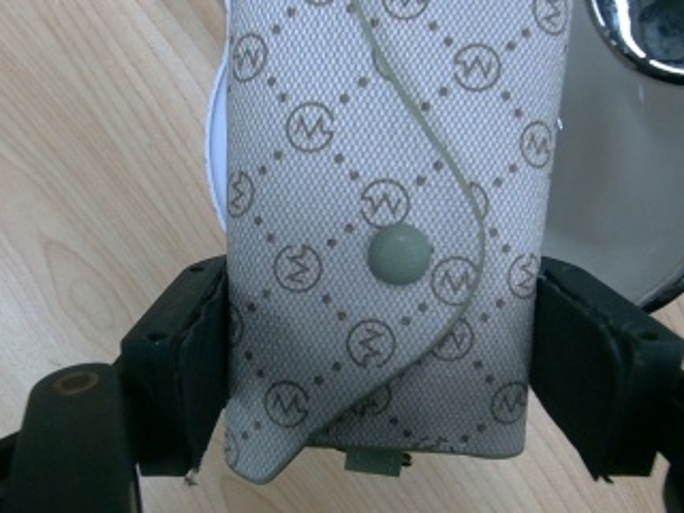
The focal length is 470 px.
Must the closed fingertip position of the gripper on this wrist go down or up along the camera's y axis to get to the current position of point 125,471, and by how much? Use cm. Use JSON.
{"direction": "down", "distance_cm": 1.7}

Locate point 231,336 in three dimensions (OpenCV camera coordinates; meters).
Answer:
(-0.020, 0.015, 0.086)

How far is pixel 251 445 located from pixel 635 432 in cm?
6.3

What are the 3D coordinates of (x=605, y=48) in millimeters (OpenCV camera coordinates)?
(52, -41, 92)

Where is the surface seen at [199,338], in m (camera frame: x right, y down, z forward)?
(-0.022, 0.013, 0.073)

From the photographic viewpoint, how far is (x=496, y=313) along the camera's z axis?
0.08 m

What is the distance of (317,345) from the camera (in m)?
0.08

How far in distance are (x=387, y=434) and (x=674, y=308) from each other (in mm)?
199

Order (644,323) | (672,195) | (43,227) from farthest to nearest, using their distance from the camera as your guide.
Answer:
(43,227)
(672,195)
(644,323)

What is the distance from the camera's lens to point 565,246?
15.1 cm

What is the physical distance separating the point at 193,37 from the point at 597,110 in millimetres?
160

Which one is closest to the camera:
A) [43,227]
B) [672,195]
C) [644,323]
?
[644,323]

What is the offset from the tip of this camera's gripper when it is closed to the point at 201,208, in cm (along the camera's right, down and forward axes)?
(-6.8, -2.7, 8.7)

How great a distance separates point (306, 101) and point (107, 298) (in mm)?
158

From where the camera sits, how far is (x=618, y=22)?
9.0 cm

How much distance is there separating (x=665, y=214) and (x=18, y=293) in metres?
0.23

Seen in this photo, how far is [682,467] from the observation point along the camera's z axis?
0.209ft

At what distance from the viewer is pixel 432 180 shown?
7.8 cm

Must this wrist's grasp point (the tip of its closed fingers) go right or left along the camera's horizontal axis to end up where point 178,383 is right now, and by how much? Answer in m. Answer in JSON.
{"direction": "left", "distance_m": 0.032}

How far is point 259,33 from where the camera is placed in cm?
7.7

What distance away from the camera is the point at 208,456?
20.1cm

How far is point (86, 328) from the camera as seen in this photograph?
0.20 m

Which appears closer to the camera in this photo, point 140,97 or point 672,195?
point 672,195

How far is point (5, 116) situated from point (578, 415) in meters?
0.23

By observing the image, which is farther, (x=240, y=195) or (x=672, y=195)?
(x=672, y=195)

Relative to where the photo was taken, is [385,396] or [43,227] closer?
[385,396]

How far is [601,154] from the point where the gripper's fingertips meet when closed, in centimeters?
8.5
